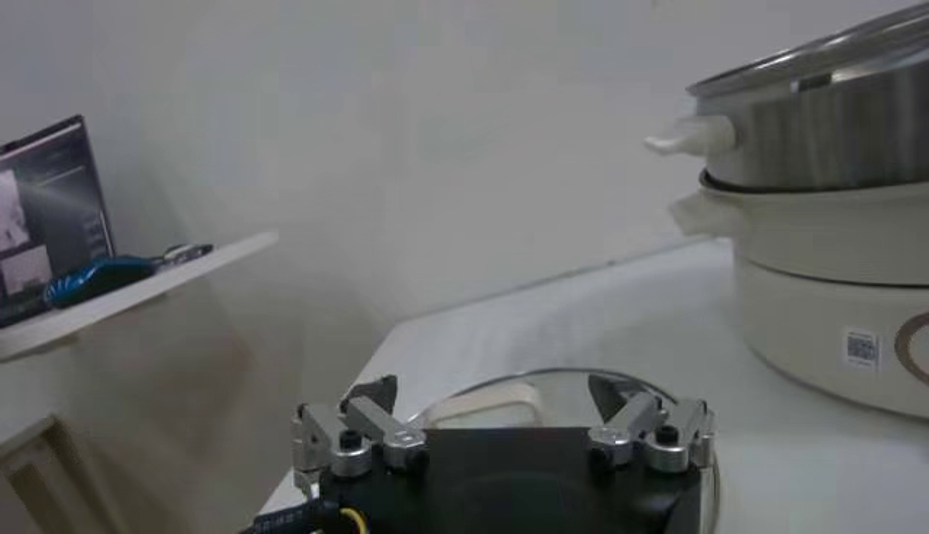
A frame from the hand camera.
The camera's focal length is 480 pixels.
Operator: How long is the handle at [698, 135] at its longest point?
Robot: Somewhere around 6 centimeters.
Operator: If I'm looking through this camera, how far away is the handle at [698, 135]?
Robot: Roughly 31 centimeters.
